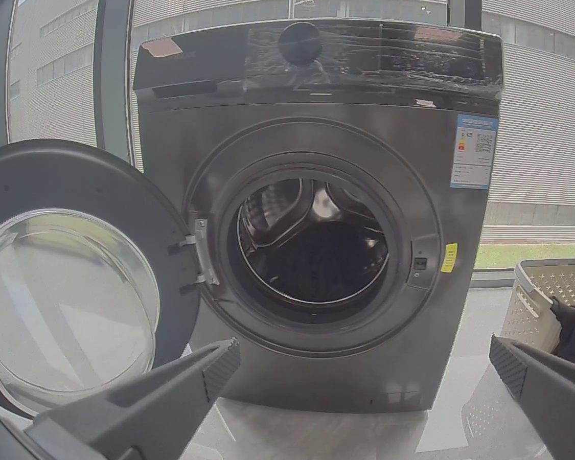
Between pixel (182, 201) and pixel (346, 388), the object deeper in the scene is pixel (346, 388).
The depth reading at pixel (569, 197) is 757 mm.
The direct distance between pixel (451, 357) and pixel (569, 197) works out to 940 mm.
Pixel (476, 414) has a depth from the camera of 501 mm.
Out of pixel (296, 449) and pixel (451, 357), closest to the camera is pixel (296, 449).
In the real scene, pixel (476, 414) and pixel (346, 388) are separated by 373 mm, point to point.
